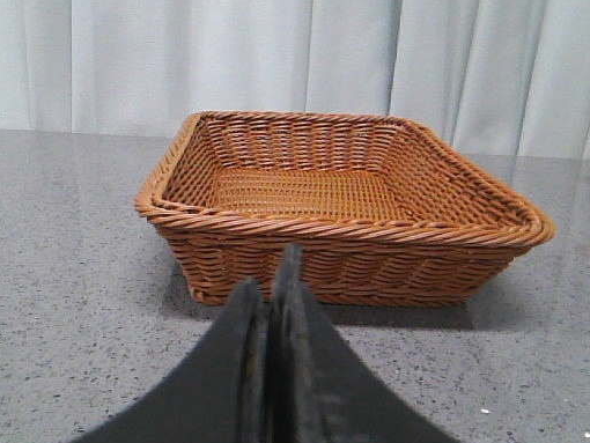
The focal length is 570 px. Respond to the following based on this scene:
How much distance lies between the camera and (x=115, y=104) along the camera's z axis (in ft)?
2.487

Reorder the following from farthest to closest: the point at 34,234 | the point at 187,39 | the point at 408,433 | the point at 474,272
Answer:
the point at 187,39
the point at 34,234
the point at 474,272
the point at 408,433

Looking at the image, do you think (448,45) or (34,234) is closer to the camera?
(34,234)

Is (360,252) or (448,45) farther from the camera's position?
(448,45)

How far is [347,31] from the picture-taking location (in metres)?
0.735

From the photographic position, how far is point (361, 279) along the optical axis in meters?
0.335

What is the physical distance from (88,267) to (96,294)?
0.138 ft

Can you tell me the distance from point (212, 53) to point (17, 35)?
0.250 m

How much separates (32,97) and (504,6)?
0.634 m

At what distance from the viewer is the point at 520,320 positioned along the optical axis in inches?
14.13

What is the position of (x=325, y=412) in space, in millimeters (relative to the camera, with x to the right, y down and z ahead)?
(4, 24, 72)

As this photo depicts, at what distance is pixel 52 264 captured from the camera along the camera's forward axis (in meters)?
0.388

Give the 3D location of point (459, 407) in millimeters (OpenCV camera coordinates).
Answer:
(77, 87, 276)

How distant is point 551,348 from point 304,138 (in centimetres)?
35.0

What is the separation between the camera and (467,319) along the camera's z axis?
0.356 metres

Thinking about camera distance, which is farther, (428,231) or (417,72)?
(417,72)

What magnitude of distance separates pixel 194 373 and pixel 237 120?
54.1 cm

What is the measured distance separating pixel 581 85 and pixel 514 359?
596 millimetres

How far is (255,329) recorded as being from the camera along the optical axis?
10.4 centimetres

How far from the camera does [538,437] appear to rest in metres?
0.261

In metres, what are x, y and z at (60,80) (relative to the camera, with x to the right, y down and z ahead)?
(-0.311, -0.187, 0.739)

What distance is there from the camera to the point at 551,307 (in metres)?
0.380

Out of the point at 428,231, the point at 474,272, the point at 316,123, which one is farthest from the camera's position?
the point at 316,123
